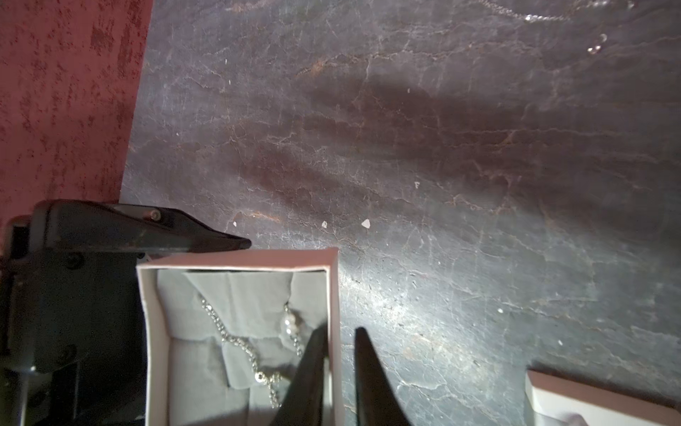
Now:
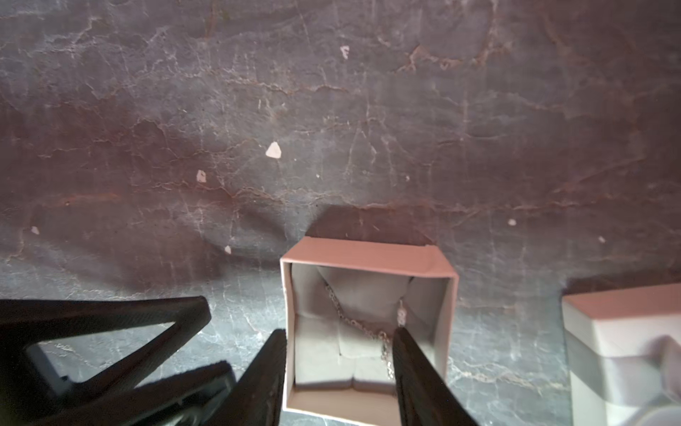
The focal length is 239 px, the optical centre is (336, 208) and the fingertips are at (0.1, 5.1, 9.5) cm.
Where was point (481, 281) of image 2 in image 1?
[474, 340]
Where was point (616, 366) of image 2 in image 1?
[542, 421]
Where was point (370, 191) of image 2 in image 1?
[415, 263]
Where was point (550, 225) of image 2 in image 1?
[525, 321]
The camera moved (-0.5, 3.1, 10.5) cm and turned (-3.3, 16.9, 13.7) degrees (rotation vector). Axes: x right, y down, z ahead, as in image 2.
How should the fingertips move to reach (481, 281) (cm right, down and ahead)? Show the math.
Same point in image 1: (474, 340)
Lens distortion: small
Corrected for the turn = (474, 340) rotated by (3.3, -16.9, -13.7) degrees = (411, 285)
Shift in x = 411 - 481 = -70 px
Pixels from centre = 411 - 336 = 75 px
Depth = (focal length · move right - pixels from centre · move ahead) / shift = (239 · (-0.5) - 75 · 10.5) / (-70) = (-119.5 - 787.5) / (-70) = -907 / (-70) = 13.0 cm
Right of the camera ≈ 7.9 cm
Down from the camera ≈ 3.7 cm
From the fingertips = (right, down, depth) - fingertips = (7.9, 3.7, 13.0) - (0.1, 5.1, 9.5) = (7.8, -1.4, 3.5) cm
Between the fingers? no
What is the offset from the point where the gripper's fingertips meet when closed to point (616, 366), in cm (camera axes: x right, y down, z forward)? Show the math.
Same point in image 1: (542, 421)
Lens distortion: small
Corrected for the turn = (542, 421) rotated by (3.3, -16.9, -13.7) degrees = (468, 327)
Shift in x = 468 - 616 = -148 px
Pixels from centre = 468 - 336 = 132 px
Depth = (focal length · move right - pixels from centre · move ahead) / shift = (239 · (-0.5) - 132 · 10.5) / (-148) = (-119.5 - 1386) / (-148) = -1505.5 / (-148) = 10.2 cm
Right of the camera ≈ 12.0 cm
Down from the camera ≈ 6.3 cm
From the fingertips = (right, down, depth) - fingertips = (12.0, 6.3, 10.2) - (0.1, 5.1, 9.5) = (11.9, 1.2, 0.7) cm
Between the fingers? no
